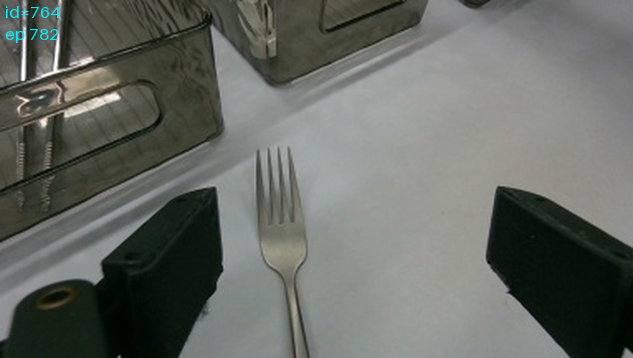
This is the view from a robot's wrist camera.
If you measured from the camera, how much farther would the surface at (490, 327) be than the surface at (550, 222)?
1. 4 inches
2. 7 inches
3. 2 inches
1
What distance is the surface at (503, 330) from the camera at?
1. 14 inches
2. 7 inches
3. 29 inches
2
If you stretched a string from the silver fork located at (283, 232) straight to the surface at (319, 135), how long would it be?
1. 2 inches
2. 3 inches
2
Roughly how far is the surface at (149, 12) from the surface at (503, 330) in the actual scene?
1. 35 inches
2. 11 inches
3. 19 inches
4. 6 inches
2
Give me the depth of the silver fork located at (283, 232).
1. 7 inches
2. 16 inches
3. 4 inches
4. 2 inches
1
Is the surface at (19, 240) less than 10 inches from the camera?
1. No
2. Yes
2
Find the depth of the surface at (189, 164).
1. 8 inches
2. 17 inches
1
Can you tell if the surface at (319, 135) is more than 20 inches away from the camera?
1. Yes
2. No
2
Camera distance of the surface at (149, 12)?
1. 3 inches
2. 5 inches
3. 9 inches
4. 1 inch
3
